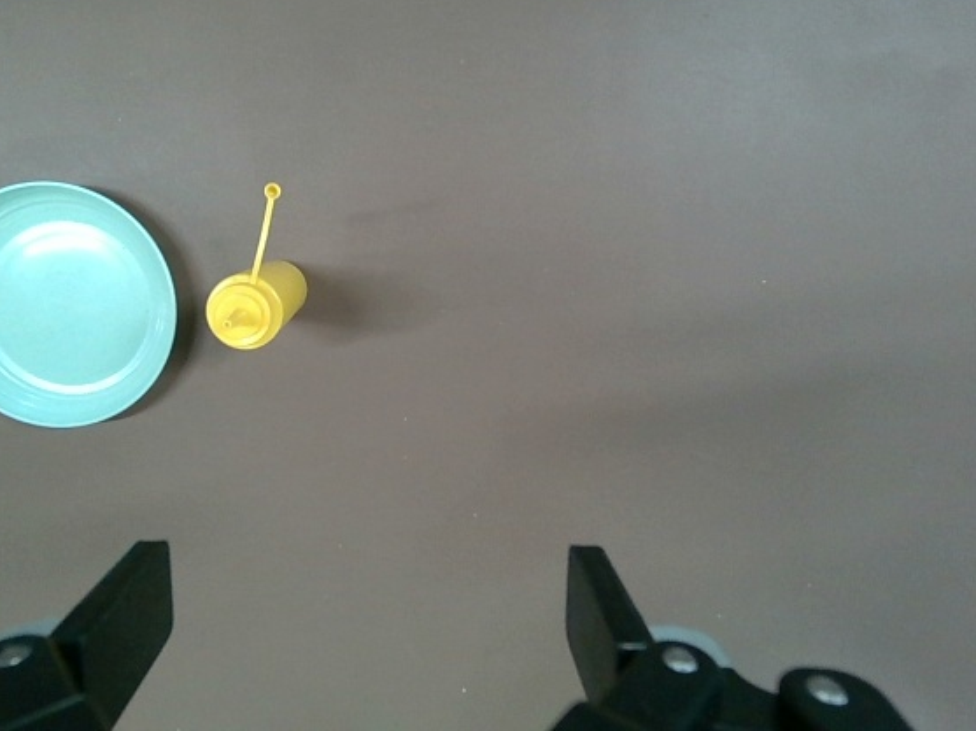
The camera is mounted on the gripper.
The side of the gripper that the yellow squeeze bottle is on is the left.
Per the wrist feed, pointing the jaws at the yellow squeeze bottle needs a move up.
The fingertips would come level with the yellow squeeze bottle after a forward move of 25.9 cm.
